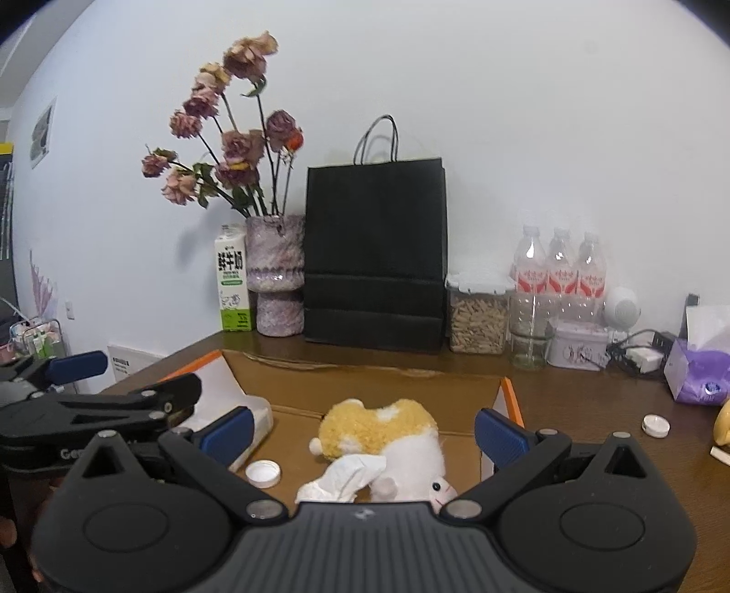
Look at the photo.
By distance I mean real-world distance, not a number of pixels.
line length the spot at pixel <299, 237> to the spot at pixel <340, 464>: 49 centimetres
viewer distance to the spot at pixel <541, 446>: 8 centimetres
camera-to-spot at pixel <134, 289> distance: 94 centimetres
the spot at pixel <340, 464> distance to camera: 23 centimetres
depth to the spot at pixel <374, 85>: 57 centimetres
